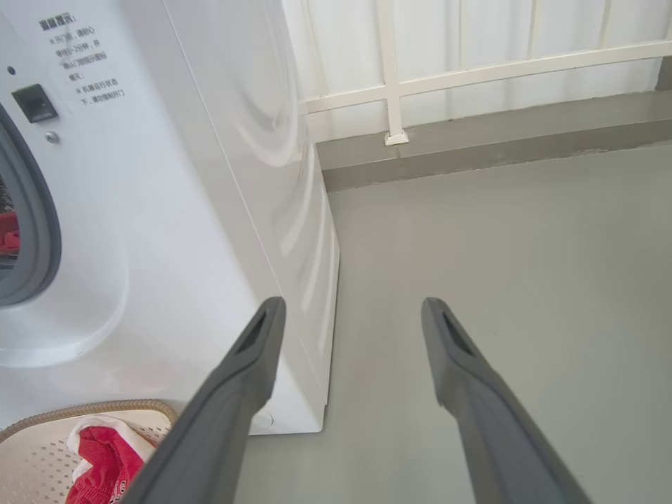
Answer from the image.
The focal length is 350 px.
Looking at the spot at 276,455 and the low grey ledge located at 525,133, the one further back is the low grey ledge located at 525,133.
The distance between the lens and the white railing located at 392,78 is 101 cm.
Between the spot at 181,358 and the spot at 129,50, the nearer to the camera turns out to be the spot at 129,50.
From the camera's viewpoint, the closer of the spot at 477,230 and the spot at 570,377 is the spot at 570,377.
In camera coordinates, the spot at 582,125 has a depth of 96 cm.
The camera's distance to the spot at 386,44 comes out to 97 cm.
